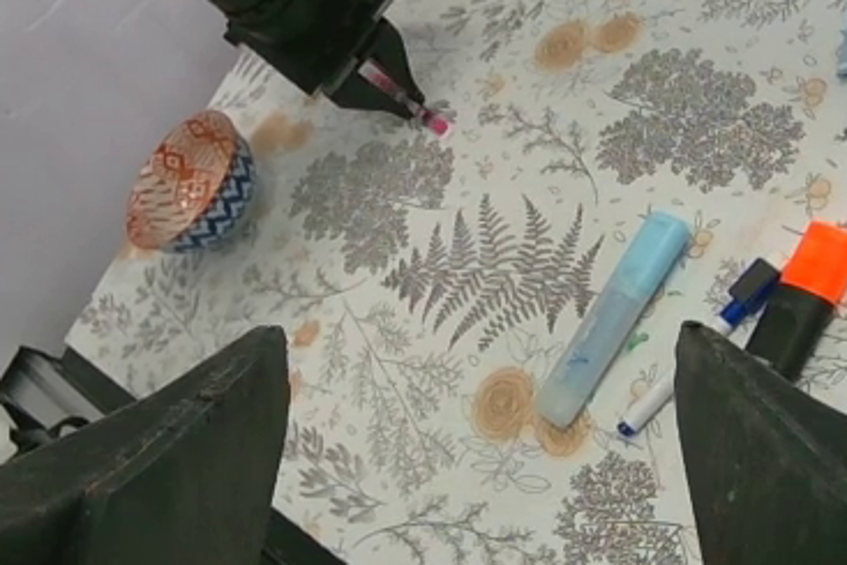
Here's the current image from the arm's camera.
The light-blue cap @ x=661, y=243 is the target. Which way does the bright orange cap @ x=820, y=268 have to move in the image to reach it, right or left?
1: left
2: right
1: left

Would a 4 inches forward shift leave the gripper's fingertips beyond the bright orange cap @ x=820, y=268?
1: No
2: Yes
1: No

